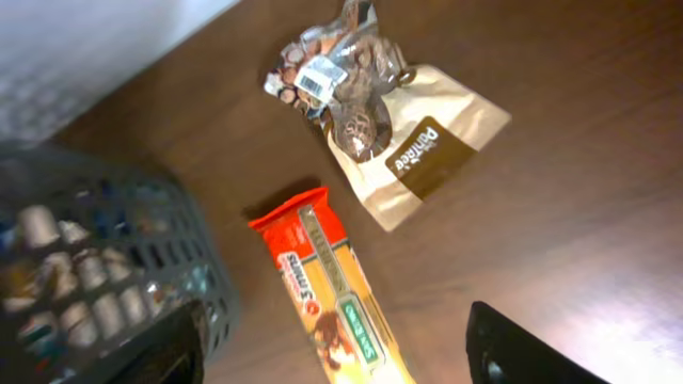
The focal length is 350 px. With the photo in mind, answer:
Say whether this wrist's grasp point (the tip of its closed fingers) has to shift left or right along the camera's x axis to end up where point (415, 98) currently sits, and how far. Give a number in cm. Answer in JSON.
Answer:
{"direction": "right", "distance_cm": 7.8}

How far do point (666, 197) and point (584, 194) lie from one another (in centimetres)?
6.8

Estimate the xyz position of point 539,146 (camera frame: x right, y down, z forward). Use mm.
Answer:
(203, -45, 348)

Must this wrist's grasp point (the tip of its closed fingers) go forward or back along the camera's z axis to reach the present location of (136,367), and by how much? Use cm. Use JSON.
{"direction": "back", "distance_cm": 3.2}

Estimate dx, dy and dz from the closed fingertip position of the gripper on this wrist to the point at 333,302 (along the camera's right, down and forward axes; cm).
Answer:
(-0.5, 8.2, 26.7)

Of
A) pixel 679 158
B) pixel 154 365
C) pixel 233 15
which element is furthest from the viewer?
pixel 233 15

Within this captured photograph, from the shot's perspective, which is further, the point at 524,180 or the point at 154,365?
the point at 524,180

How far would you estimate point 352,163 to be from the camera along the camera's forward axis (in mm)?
354

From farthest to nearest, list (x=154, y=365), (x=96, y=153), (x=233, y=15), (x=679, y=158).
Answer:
1. (x=96, y=153)
2. (x=233, y=15)
3. (x=679, y=158)
4. (x=154, y=365)

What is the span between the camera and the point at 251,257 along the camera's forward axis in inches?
16.46

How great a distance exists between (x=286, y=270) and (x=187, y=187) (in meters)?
0.175

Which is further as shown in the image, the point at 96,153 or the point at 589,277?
the point at 96,153

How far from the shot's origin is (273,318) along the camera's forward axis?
1.349ft

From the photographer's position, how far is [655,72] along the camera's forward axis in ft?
1.068

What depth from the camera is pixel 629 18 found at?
1.085 ft

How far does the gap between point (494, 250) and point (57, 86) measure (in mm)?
535

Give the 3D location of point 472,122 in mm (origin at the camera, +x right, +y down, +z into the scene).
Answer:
(130, -67, 336)

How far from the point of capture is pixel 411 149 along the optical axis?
341mm

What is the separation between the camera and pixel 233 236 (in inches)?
16.66

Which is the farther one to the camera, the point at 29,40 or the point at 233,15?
the point at 233,15

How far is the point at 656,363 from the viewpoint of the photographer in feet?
1.064

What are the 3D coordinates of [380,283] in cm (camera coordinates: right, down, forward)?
(4.6, 10.2, 38.3)

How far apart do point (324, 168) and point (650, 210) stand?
12.72 inches

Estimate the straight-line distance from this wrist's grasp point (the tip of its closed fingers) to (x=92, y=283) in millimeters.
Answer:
225

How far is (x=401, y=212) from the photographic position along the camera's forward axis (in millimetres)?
330

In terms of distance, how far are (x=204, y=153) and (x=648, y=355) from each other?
0.516 metres

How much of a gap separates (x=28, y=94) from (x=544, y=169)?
58.0 centimetres
